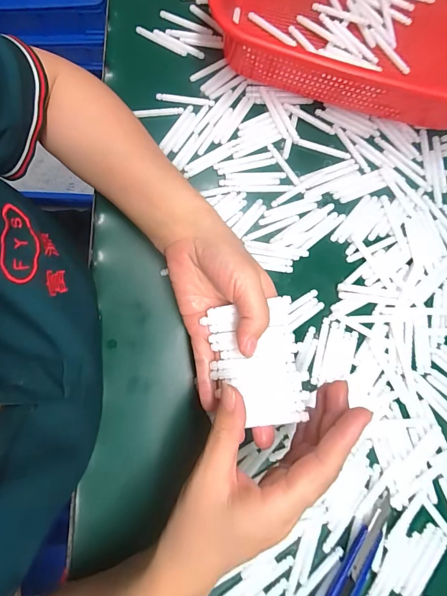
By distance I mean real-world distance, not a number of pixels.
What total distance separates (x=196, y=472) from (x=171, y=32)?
392 mm

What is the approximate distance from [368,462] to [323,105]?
329 millimetres

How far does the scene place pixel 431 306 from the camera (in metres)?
0.35

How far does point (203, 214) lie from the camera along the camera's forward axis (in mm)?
268

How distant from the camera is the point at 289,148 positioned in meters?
0.34

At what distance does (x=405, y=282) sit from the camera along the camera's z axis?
343 millimetres

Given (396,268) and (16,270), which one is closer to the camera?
(16,270)

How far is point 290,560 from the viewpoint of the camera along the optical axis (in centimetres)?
33.5

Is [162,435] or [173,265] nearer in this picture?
[173,265]

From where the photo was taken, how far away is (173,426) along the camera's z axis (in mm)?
327

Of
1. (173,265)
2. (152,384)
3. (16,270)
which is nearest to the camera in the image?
(16,270)

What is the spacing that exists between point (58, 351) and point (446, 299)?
335 millimetres

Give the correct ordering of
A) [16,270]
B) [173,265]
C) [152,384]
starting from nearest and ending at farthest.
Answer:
[16,270], [173,265], [152,384]

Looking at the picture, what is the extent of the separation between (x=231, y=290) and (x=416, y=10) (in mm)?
360

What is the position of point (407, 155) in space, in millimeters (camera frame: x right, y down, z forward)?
(181, -148, 348)

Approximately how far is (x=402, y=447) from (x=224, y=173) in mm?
286

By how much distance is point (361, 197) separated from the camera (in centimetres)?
34.4

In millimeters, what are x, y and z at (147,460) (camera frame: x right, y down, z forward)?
(-68, 130, 326)

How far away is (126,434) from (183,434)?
5.0 centimetres

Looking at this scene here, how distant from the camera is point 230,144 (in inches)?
12.94

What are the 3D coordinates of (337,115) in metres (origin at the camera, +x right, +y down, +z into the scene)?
(0.114, -0.190, 0.341)

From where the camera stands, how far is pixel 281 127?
0.33 m
